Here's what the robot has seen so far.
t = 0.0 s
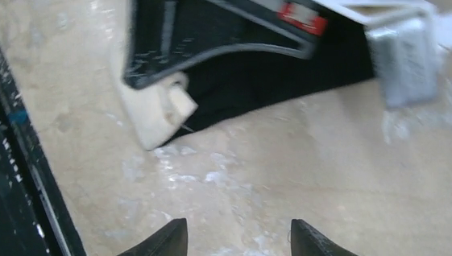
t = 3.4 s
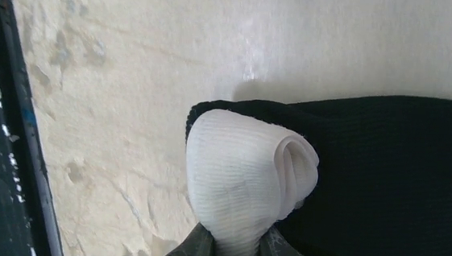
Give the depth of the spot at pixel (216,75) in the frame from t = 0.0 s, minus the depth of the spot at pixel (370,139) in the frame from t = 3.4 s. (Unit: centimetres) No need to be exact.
12 cm
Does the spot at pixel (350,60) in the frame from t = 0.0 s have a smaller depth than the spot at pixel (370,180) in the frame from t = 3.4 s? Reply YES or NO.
NO
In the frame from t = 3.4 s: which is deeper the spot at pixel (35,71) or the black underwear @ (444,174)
the spot at pixel (35,71)
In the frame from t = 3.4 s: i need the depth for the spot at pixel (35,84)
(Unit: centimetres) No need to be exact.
20 cm
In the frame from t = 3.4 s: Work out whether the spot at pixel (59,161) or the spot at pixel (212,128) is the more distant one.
the spot at pixel (59,161)
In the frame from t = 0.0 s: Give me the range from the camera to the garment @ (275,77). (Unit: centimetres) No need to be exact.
24 cm
